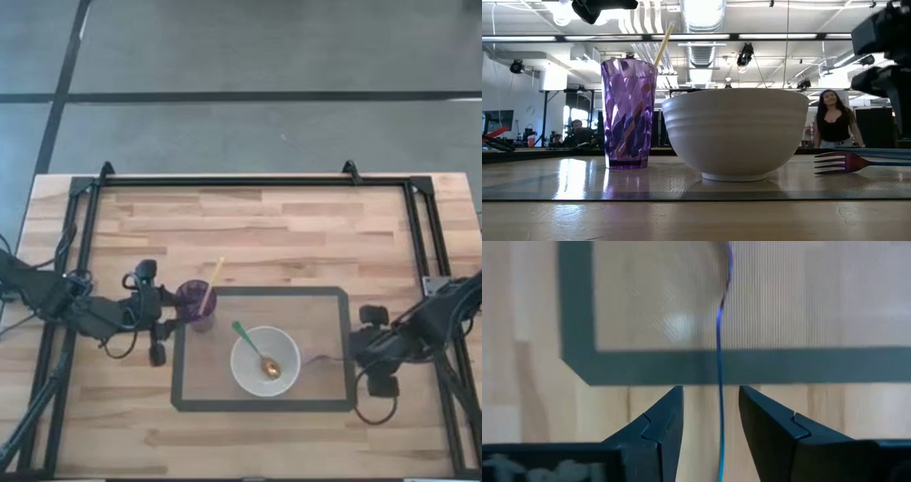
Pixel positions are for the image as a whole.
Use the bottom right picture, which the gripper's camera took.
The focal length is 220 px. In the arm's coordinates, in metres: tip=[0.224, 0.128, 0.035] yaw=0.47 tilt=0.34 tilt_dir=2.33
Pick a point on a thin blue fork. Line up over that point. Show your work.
Thin blue fork: pixel (718, 341)
Where the gripper would land: (716, 384)
Gap right in the image ~ 0.002 m
Gap up in the image ~ 0.030 m
Image right, in the arm's axes = (cos(yaw), sin(yaw)) = (cos(0.47), sin(0.47)) = (0.892, 0.453)
Image up, in the arm's axes = (-sin(yaw), cos(yaw)) = (-0.453, 0.892)
Move = gap right * image right + gap up * image up = 0.002 * (0.892, 0.453) + 0.030 * (-0.453, 0.892) = (-0.012, 0.028) m
Goal = tip + move = (0.224, 0.128) + (-0.012, 0.028) = (0.212, 0.156) m
Distance to move = sqrt((-0.012)**2 + 0.028**2) = 0.030 m
Lined up to begin with (within 0.02 m)? 0.030 >= 0.02, so no
